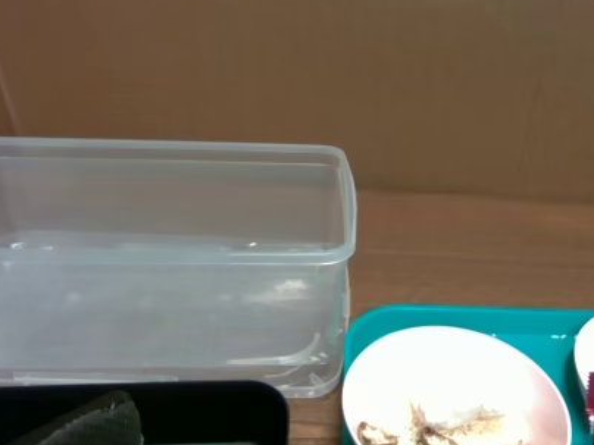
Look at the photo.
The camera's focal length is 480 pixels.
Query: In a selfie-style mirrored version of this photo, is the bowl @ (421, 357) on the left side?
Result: yes
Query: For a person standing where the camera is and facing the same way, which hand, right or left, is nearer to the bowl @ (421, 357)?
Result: right
